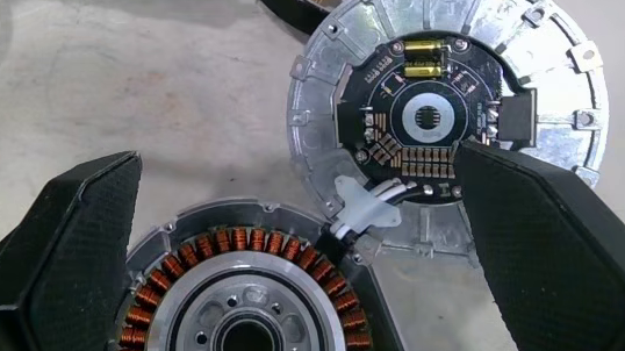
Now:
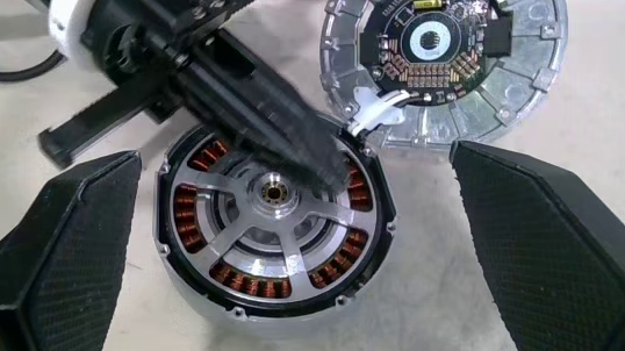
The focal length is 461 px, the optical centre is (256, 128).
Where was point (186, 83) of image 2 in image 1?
hidden
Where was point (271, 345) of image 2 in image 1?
out of view
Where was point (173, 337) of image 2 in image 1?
out of view
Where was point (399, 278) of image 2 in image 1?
out of view
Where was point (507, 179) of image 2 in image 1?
on the gripper
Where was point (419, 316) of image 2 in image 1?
out of view
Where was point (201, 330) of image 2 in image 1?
out of view
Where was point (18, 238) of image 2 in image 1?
on the gripper
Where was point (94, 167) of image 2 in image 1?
on the gripper
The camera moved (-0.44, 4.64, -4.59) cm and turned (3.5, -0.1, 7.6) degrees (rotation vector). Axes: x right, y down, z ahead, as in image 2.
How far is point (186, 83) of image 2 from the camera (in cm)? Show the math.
In image 1: hidden, so can't triangulate
Estimated depth ≈ 15.6 cm
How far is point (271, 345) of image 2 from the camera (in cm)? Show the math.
In image 1: out of view, so can't triangulate
Estimated depth ≈ 16.3 cm
